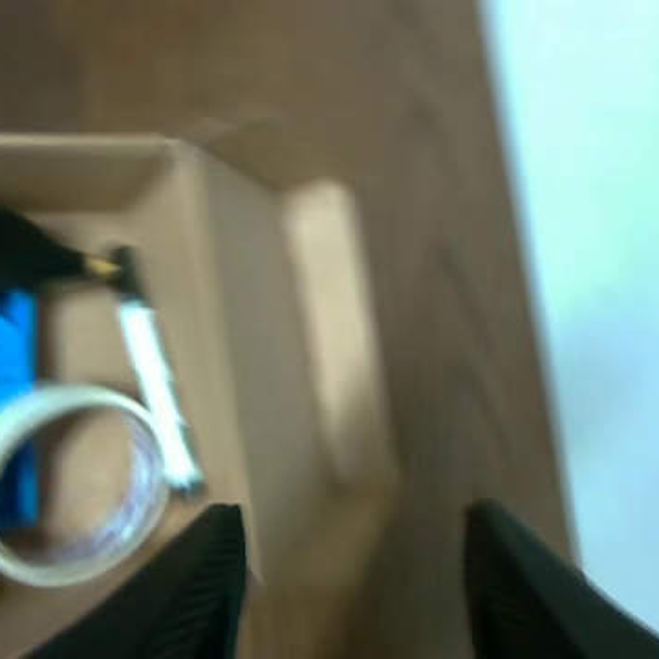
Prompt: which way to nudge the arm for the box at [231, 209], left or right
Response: left

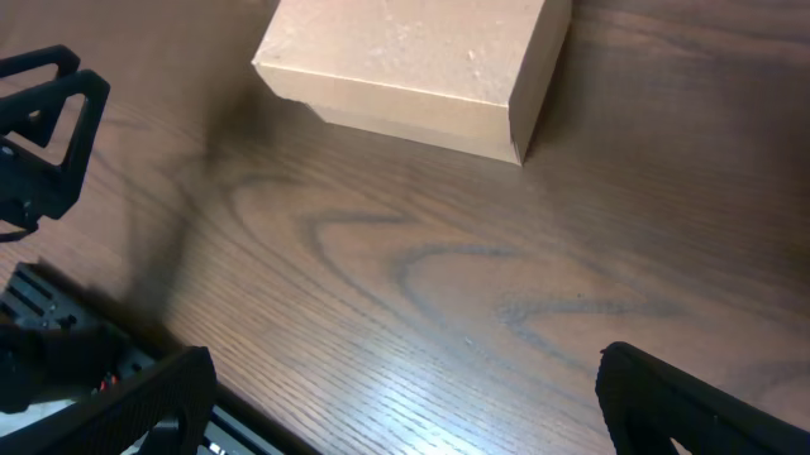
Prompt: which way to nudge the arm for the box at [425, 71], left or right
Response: right

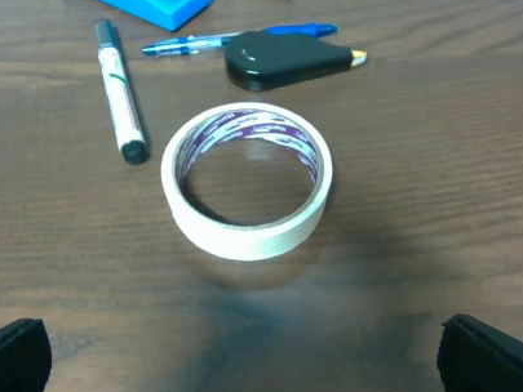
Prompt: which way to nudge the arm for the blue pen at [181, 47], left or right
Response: left

